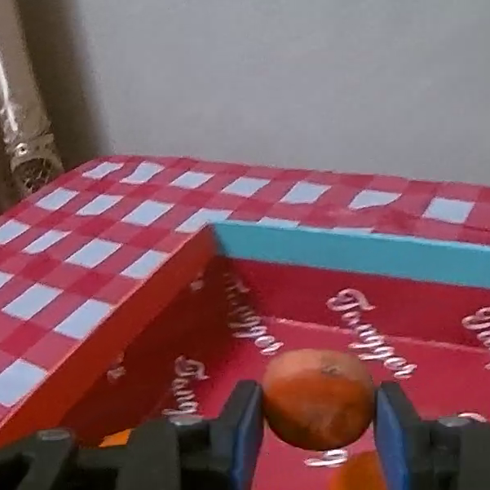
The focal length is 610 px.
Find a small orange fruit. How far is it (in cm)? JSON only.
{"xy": [318, 395], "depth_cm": 13.1}
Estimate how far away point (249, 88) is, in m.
0.553
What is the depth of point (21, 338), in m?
0.338
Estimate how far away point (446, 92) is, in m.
0.472
